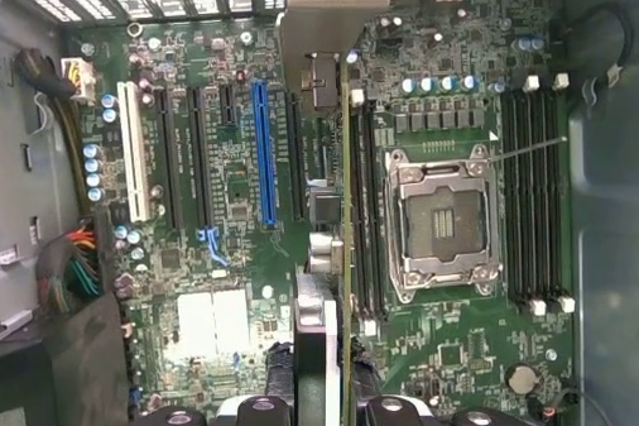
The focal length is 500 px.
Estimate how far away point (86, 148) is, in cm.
30.9
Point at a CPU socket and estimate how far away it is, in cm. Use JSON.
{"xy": [442, 230], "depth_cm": 33.3}
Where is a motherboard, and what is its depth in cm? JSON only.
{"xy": [217, 176], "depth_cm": 32.3}
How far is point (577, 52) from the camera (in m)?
0.319
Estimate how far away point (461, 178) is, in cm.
32.9
